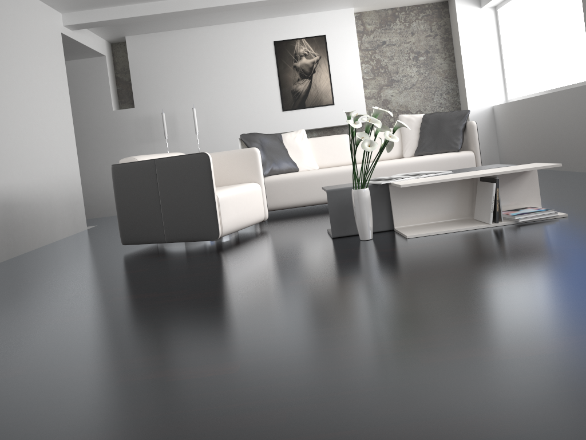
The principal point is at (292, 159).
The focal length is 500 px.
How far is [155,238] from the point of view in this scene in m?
3.65

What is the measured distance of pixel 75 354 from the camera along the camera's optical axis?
1702 millimetres

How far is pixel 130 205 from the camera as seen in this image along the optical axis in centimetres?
372

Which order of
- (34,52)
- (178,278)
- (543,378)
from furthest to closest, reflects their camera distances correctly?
(34,52) > (178,278) > (543,378)

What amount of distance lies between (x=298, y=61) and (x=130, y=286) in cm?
508

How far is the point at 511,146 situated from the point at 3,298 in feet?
20.0

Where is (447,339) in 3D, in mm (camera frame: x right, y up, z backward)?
(440, -512, -1436)

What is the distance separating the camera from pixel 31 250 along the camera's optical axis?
14.9ft

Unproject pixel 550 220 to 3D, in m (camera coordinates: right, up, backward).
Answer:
(1.49, -0.36, -2.92)

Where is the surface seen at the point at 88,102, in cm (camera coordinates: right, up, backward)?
(-290, 80, -715)

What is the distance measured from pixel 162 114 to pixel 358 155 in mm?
3022

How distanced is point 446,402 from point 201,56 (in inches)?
259

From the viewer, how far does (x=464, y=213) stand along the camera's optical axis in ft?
10.6

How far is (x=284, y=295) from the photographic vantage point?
2081 mm

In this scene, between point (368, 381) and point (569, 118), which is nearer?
point (368, 381)

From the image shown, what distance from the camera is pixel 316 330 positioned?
164cm

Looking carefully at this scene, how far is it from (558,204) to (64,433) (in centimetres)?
328

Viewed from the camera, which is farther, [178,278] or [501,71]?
[501,71]

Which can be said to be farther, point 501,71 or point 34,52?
point 501,71

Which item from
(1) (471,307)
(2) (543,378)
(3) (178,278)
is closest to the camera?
(2) (543,378)

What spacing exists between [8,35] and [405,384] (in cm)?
475

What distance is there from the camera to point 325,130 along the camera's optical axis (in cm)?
746

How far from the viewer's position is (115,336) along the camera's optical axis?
1.83 metres
